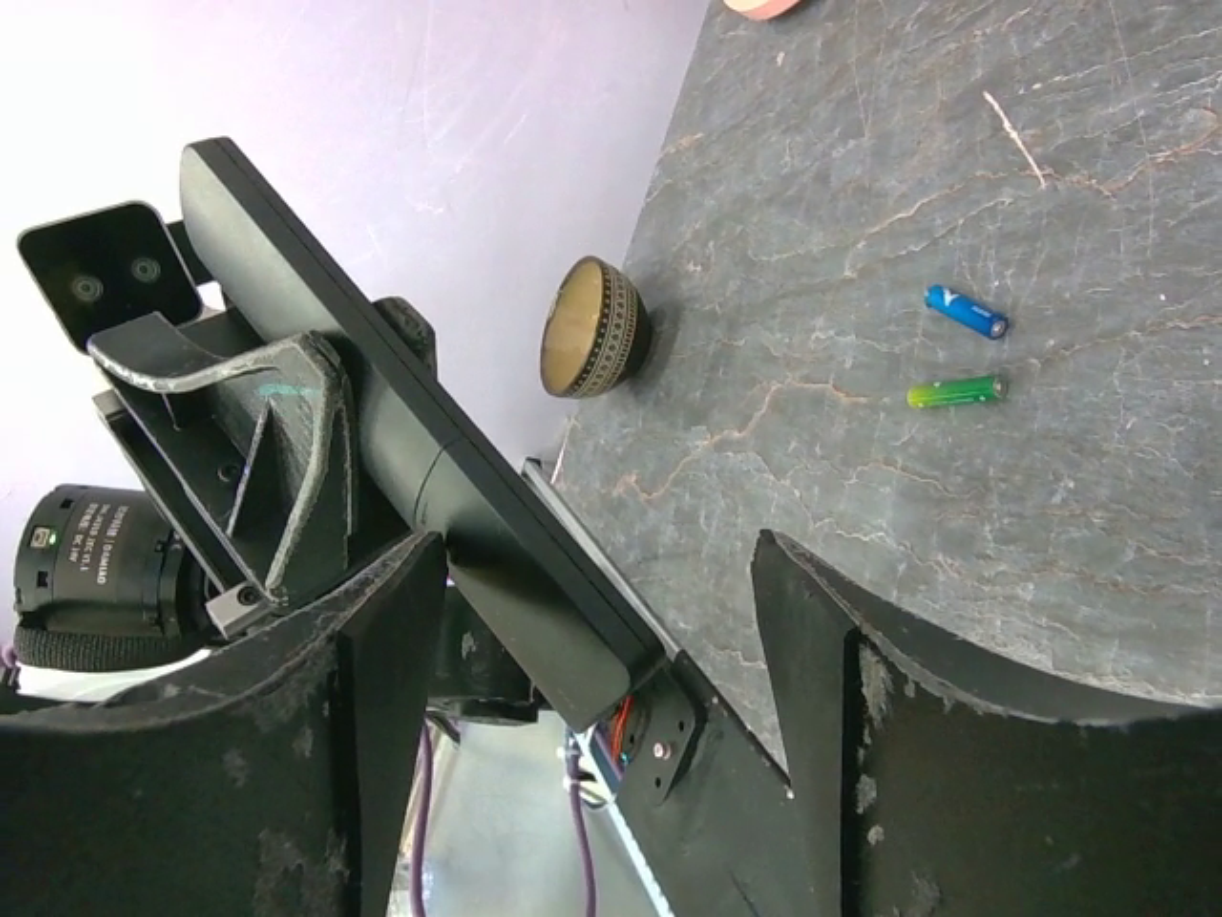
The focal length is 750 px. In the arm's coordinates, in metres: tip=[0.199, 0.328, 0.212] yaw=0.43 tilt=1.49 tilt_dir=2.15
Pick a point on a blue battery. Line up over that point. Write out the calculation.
Blue battery: pixel (944, 300)
Spot straight below the gripper: (596, 551)
Offset right in the picture ≈ -0.022 m, after correcting for the viewing angle (in raw pixels, the point is right of the landing spot)
Offset up in the picture ≈ 0.162 m
Picture right, in the arm's axes = (cos(yaw), sin(yaw)) = (cos(0.43), sin(0.43)) = (0.909, 0.417)
Picture up, in the arm's axes = (-sin(yaw), cos(yaw)) = (-0.417, 0.909)
Move = offset right × picture right + offset up × picture up = -0.022 × (0.909, 0.417) + 0.162 × (-0.417, 0.909) = (-0.088, 0.138) m
Goal = tip + move = (0.199, 0.328) + (-0.088, 0.138) = (0.111, 0.466) m
Length of the move = √((-0.088)² + 0.138²) = 0.164 m
Lined up to begin with (within 0.02 m)? 0.164 ≥ 0.02, so no
